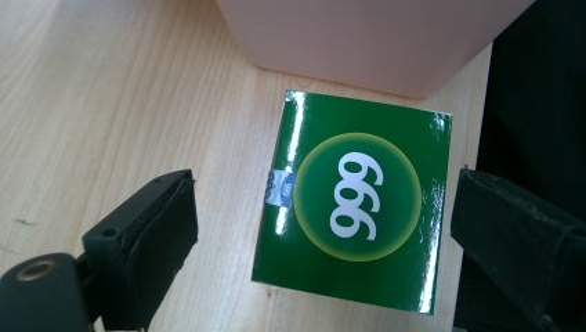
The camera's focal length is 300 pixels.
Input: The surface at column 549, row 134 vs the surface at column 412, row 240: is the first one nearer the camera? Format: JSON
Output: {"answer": false}
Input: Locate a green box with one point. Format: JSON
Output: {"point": [355, 201]}
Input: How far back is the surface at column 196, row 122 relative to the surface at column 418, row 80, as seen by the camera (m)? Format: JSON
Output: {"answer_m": 0.031}
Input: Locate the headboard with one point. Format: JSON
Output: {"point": null}
